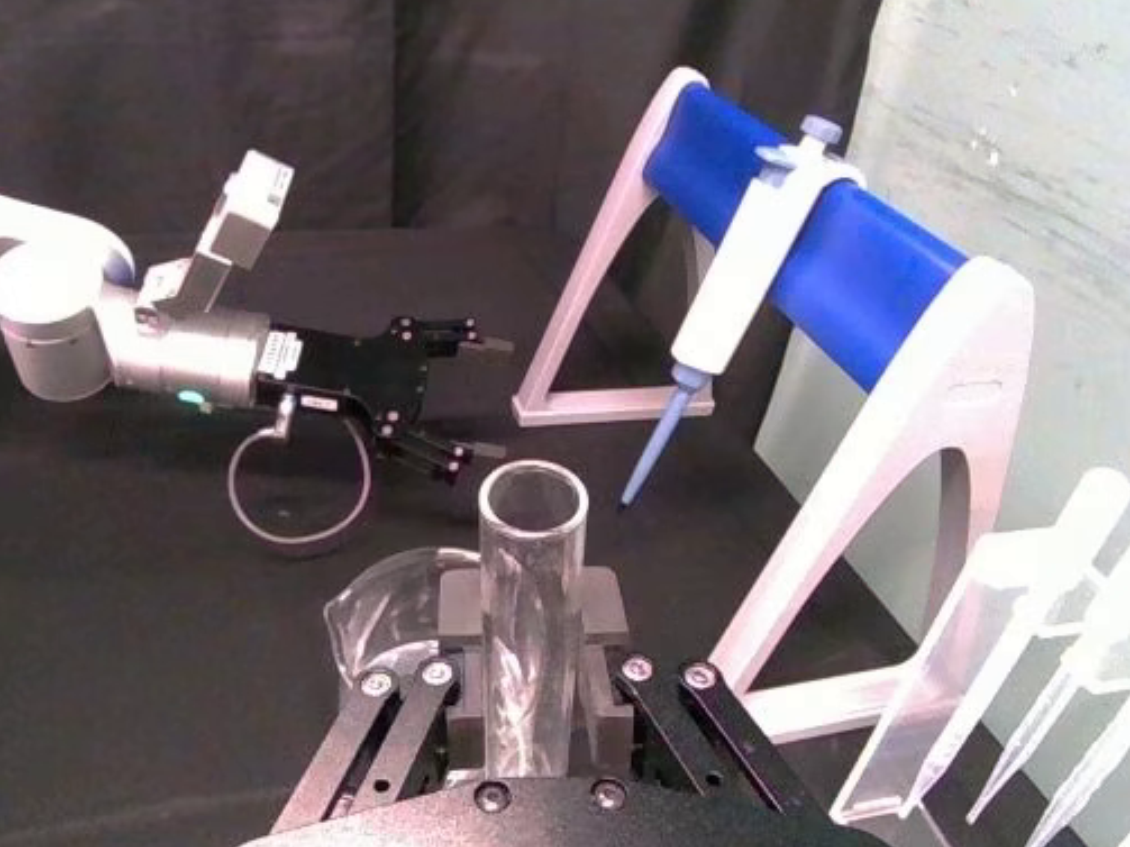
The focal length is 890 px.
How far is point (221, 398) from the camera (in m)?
0.512
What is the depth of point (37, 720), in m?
0.436
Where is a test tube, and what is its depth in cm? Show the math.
Position in the image: (531, 502)
Edges: (484, 618), (580, 618)
Span in pixels = 580 - 484 = 96 px
Physical span ≈ 1.5 cm
Distance = focal length × physical span / span in pixels = 890 × 1.5 / 96 = 13.9 cm
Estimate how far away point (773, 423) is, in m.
1.135
